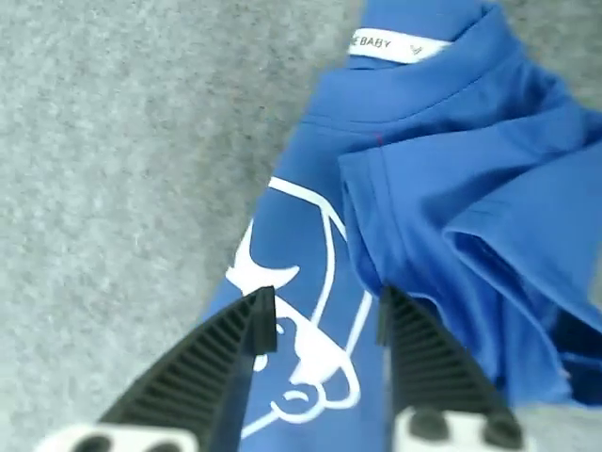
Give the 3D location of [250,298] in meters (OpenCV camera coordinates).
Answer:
(-0.014, 0.021, 0.126)

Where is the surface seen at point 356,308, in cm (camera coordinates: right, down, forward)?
(2.7, 3.8, 20.0)

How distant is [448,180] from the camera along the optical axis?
0.17 metres

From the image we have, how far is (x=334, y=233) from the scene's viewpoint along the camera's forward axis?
193 millimetres

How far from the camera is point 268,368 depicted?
21.0 cm

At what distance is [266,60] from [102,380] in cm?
19.8

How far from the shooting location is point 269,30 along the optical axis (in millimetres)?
220

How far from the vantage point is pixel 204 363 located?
3.83 inches

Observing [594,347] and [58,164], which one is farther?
[58,164]

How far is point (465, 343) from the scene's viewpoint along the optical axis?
0.18 meters

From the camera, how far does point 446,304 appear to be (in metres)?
0.18

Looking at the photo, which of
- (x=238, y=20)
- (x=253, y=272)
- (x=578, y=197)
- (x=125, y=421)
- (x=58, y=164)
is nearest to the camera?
(x=125, y=421)

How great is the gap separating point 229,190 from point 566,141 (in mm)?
154

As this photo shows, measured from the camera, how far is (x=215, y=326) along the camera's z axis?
11.1 cm

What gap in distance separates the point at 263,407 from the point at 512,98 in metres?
0.18

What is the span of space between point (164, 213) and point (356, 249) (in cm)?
11.0

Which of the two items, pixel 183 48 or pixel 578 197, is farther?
pixel 183 48

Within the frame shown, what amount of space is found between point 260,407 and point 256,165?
0.404ft

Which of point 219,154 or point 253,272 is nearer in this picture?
point 253,272

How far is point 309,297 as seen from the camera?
0.20m

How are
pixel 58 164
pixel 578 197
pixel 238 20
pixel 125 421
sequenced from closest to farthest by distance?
pixel 125 421
pixel 578 197
pixel 238 20
pixel 58 164

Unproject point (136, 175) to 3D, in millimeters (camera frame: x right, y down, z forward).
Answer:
(-90, -28, 236)

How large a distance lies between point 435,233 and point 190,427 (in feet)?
0.43
